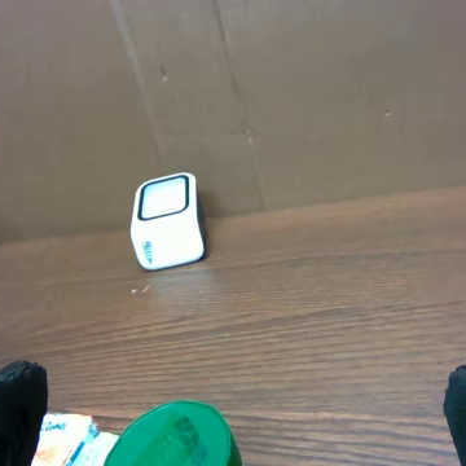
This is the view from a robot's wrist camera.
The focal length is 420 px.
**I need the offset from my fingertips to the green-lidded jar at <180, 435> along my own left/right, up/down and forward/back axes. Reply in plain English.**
Your fingertips get to the green-lidded jar at <180, 435> if you move the hand 0.032 metres left, 0.102 metres down and 0.070 metres forward.

